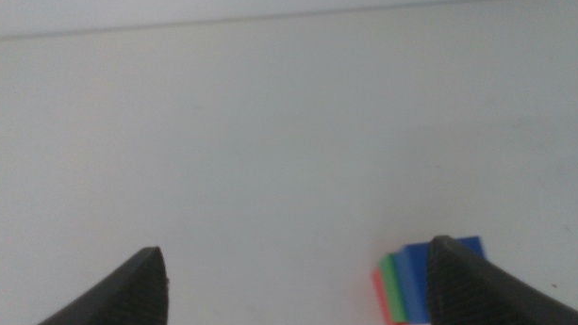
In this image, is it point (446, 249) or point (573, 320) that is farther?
point (446, 249)

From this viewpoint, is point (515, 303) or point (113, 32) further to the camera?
point (113, 32)

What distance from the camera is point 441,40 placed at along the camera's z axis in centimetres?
53.1

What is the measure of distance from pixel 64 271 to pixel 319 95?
1.086 ft

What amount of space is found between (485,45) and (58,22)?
527mm

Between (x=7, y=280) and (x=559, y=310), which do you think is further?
(x=7, y=280)

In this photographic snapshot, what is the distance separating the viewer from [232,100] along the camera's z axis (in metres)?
0.500

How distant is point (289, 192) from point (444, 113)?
204 millimetres

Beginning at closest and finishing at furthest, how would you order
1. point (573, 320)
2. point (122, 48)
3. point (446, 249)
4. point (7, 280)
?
point (573, 320) < point (446, 249) < point (7, 280) < point (122, 48)

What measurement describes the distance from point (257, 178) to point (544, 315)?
39.7 cm

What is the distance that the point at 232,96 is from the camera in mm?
502

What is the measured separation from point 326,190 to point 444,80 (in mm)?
200

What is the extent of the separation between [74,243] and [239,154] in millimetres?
194

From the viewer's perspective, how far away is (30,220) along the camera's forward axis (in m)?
0.454

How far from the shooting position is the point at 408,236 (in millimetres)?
443

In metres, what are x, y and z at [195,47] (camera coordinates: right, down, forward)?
(-0.115, -0.142, 0.528)

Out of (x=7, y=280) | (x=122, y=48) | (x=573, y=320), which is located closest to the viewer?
(x=573, y=320)

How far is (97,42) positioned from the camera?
0.534 meters

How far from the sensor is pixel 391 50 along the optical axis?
0.523m

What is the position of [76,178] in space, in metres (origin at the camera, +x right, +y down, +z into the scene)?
(-0.232, 0.018, 0.470)

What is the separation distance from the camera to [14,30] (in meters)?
0.532

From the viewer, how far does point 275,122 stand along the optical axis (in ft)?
1.604

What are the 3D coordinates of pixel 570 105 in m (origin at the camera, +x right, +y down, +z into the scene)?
(0.333, -0.067, 0.508)
